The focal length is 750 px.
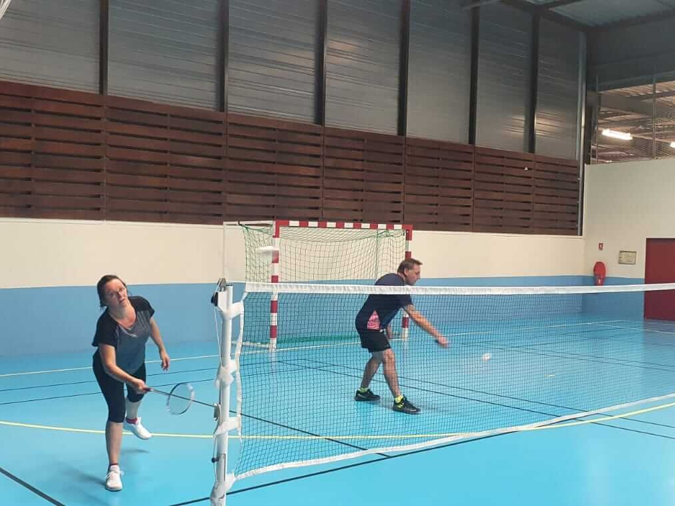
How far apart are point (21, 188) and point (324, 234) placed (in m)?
6.43

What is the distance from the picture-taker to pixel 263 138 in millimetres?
15454

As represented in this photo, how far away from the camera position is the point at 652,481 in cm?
655

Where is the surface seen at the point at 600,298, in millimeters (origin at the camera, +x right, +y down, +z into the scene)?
(7728, 1341, 22617)

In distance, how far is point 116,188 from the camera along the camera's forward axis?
44.2 feet

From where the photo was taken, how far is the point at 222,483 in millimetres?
4134

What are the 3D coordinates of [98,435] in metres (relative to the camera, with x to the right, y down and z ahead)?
(-2.42, 1.85, 7.42)

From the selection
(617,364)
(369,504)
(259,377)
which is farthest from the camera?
(617,364)

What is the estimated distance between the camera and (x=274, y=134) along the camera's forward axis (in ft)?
51.3

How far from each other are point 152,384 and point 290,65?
340 inches

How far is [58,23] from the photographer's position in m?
12.9

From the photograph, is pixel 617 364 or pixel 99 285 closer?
pixel 99 285

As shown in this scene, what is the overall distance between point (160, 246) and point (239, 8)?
17.3 ft

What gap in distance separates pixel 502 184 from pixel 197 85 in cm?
915

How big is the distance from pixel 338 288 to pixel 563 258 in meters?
17.9

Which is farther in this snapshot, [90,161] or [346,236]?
[346,236]

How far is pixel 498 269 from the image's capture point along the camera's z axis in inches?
792

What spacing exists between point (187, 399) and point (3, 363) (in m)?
7.39

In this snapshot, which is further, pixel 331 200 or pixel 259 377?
pixel 331 200

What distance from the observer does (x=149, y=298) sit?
1386 cm

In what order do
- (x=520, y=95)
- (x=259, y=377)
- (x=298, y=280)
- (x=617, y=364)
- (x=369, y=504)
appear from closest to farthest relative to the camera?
(x=369, y=504)
(x=259, y=377)
(x=617, y=364)
(x=298, y=280)
(x=520, y=95)

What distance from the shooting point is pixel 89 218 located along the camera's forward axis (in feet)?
43.2

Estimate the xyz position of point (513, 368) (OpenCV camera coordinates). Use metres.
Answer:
(2.87, 1.90, 12.48)
